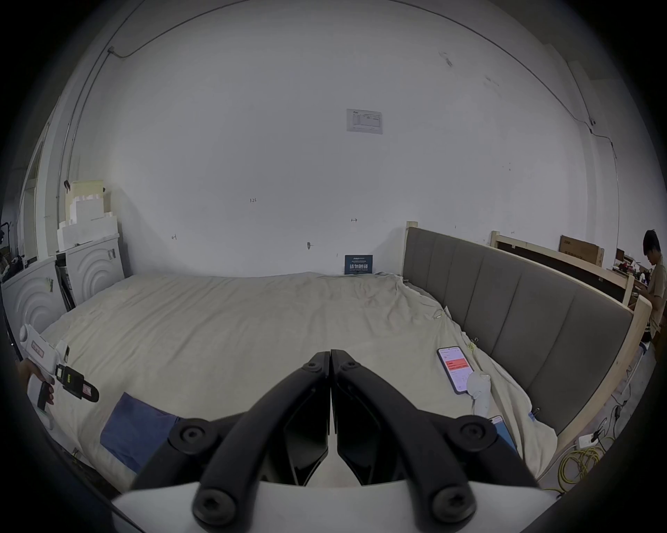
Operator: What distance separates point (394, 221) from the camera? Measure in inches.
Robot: 46.2 in.
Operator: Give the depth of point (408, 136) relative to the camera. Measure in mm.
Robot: Roughly 1021 mm.
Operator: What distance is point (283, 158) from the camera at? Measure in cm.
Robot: Estimated at 102.3 cm.
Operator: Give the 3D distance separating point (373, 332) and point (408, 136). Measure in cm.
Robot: approx 117.1 cm
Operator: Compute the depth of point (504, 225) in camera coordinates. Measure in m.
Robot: Roughly 1.227 m.
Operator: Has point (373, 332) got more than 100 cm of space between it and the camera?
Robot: no
